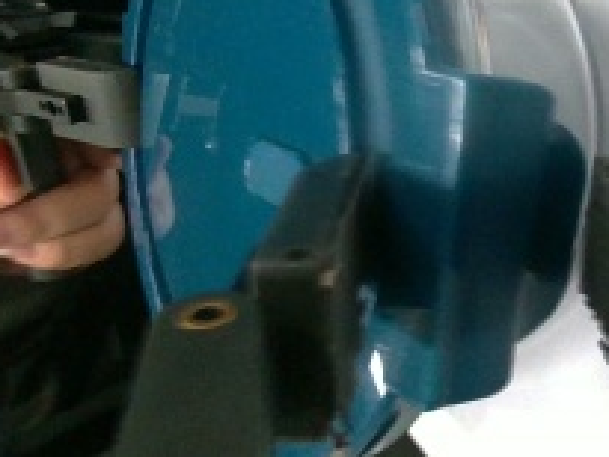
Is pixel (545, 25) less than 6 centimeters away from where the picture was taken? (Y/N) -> N
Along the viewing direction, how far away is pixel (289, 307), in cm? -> It's roughly 7.0 centimeters from the lens.
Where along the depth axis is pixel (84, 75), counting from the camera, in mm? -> Around 201 millimeters.
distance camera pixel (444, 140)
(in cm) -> 9.8 centimeters or so.
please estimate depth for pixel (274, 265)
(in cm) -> Roughly 6.9 centimeters.
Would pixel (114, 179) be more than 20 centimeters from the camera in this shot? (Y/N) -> Y
